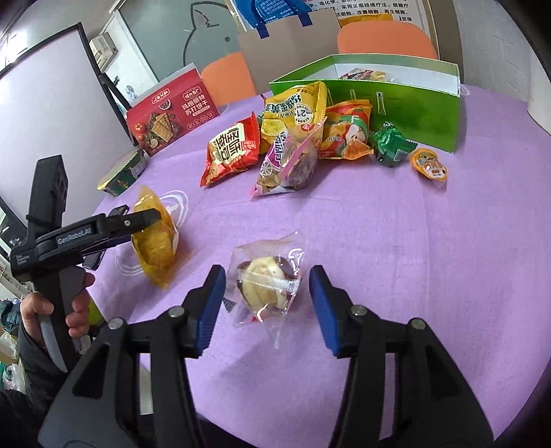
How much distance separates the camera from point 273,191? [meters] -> 0.21 m or so.
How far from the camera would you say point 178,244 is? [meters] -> It's roughly 0.22 m from the lens.
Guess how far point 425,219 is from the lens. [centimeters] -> Somewhere near 13 cm.
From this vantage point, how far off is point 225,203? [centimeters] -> Its depth is about 24 cm.
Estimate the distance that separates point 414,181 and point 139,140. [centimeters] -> The distance is about 60 cm.
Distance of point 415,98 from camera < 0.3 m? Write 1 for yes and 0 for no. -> 1
